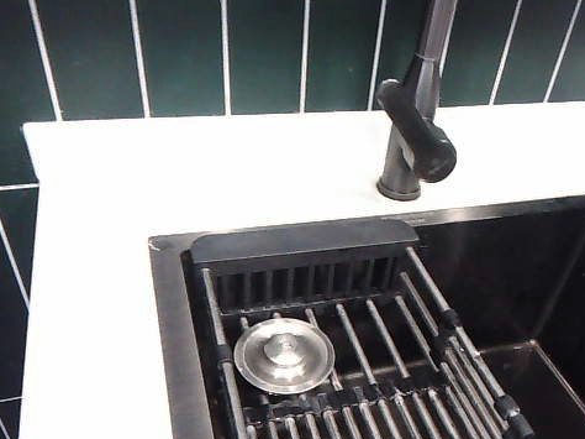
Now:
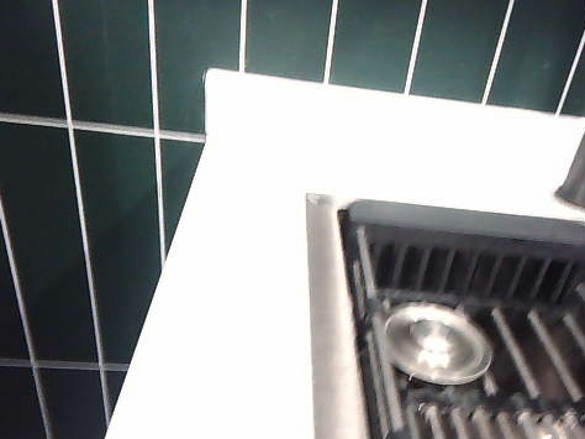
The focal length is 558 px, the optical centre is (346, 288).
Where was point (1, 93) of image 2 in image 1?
out of view
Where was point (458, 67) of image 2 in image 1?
[271, 83]
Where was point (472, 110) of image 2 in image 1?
[291, 121]
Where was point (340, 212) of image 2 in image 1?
[183, 253]
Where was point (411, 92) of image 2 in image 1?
[233, 112]
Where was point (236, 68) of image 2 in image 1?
[53, 118]
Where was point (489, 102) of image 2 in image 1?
[306, 109]
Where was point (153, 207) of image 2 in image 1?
[1, 255]
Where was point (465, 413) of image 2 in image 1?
[317, 413]
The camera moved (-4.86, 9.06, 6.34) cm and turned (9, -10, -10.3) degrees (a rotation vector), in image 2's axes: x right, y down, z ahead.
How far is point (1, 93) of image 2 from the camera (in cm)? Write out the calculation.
Same point in image 1: out of view, so can't triangulate
Estimated depth ≈ 50.0 cm
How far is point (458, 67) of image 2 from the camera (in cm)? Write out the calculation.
Same point in image 1: (271, 83)
Lens distortion: small
Without the rotation = (271, 83) rotated by (-9, 10, 10.3) degrees = (398, 177)
Disparity in y = 177 - 67 = 110 px
Pixels from centre = 177 - 288 = -111 px
Depth = (focal length · move down - pixels from centre · move ahead) / disparity = (558 · 9.06 - (-111) · 6.34) / 110 = (5055.48 - (-703.74)) / 110 = 5759.22 / 110 = 52.4 cm
